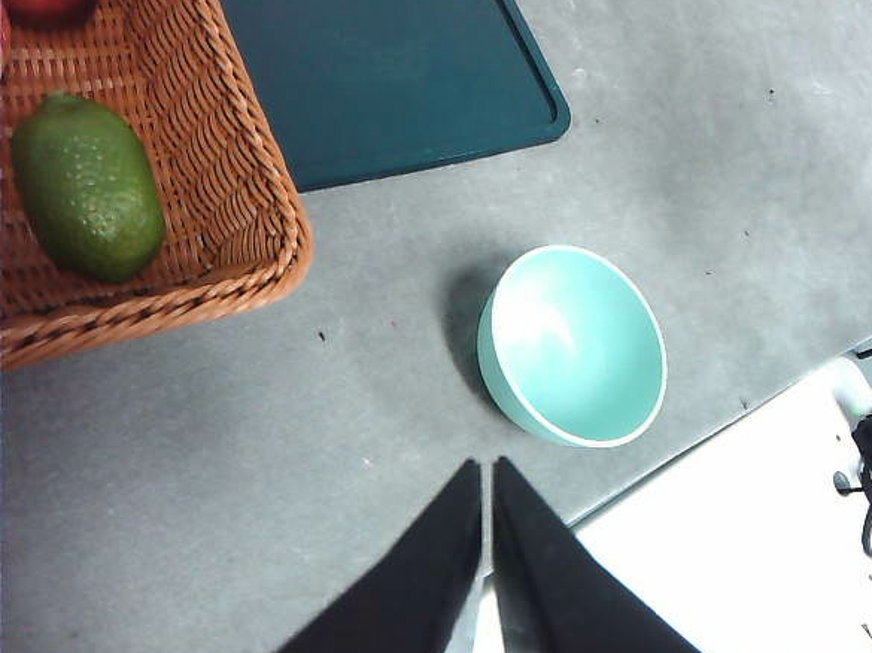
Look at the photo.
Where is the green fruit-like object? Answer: It is in the woven basket.
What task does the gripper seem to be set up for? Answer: picking and placing tabletop items
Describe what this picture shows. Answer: A gripper reaches over a grey surface holding a mint-green bowl, a dark teal tray and a woven basket with a green fruit-like object in it.
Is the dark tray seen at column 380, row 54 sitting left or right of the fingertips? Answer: left
